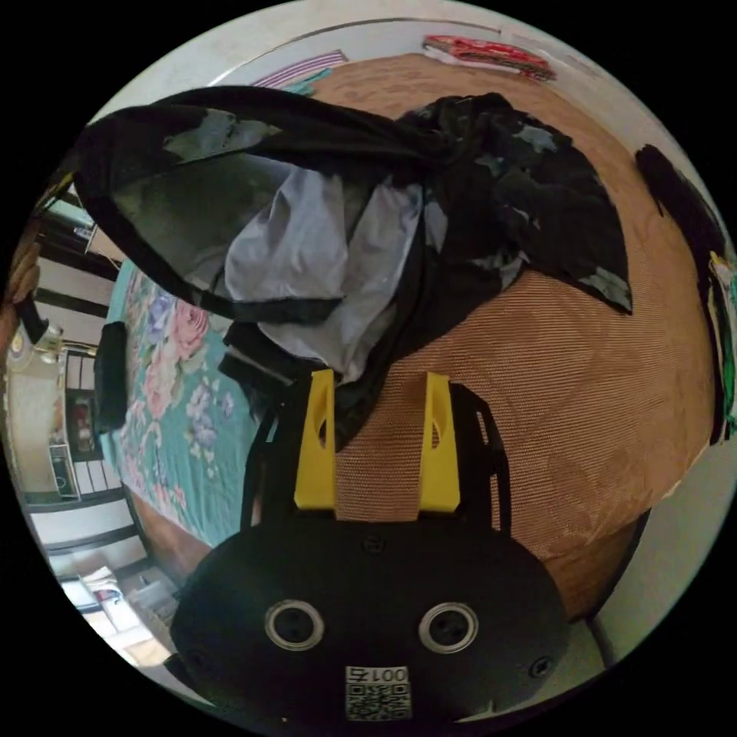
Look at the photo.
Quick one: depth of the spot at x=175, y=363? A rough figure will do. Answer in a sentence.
The spot at x=175, y=363 has a depth from the camera of 10 inches.
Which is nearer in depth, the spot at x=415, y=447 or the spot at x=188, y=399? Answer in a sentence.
Comparing the spot at x=415, y=447 and the spot at x=188, y=399, the smaller distance from the camera belongs to the spot at x=415, y=447.
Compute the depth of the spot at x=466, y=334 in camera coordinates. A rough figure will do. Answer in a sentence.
The spot at x=466, y=334 lies at roughly 7 inches from the camera.
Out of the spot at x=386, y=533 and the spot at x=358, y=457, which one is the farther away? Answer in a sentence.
Between the spot at x=386, y=533 and the spot at x=358, y=457, the greater distance from the camera belongs to the spot at x=358, y=457.
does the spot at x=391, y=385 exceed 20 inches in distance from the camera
no
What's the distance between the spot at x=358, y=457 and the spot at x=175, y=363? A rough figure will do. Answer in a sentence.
The segment joining the spot at x=358, y=457 and the spot at x=175, y=363 has a length of 13 inches.
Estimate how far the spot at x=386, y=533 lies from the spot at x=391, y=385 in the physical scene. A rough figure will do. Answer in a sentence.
From the spot at x=391, y=385 to the spot at x=386, y=533 it is 5 inches.
